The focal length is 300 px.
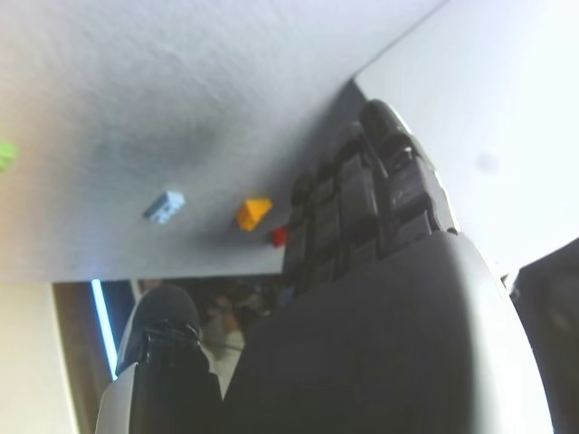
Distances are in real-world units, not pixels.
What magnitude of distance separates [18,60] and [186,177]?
131 millimetres

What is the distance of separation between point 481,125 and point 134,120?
0.706ft

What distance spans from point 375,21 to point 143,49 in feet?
0.471

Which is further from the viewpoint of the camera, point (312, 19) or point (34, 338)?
point (34, 338)

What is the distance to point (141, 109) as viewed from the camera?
0.593ft

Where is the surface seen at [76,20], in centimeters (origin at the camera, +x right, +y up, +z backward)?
(-10.3, 9.3, -12.7)

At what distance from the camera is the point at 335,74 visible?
22.2 centimetres

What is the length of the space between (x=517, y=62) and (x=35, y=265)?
413 mm

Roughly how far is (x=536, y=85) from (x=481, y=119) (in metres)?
0.034

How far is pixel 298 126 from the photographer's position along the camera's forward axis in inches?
10.09

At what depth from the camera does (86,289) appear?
0.547m

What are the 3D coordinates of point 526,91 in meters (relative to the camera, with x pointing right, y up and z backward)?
(0.129, 0.083, -0.175)

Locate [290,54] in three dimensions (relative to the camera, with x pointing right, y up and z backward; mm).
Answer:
(-12, 113, -191)

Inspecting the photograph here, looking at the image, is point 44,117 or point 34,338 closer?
point 44,117

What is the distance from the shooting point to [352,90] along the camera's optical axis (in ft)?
0.807

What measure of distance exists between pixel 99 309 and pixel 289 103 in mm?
546

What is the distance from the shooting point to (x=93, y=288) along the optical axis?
0.557 meters

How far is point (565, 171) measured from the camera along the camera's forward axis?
16.0cm

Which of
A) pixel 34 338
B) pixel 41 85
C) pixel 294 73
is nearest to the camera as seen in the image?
pixel 41 85

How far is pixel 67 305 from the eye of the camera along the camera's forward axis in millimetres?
509

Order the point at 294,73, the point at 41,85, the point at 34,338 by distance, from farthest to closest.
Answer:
the point at 34,338 > the point at 294,73 > the point at 41,85

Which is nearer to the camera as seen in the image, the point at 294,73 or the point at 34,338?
the point at 294,73

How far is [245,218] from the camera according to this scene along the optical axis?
0.340 meters
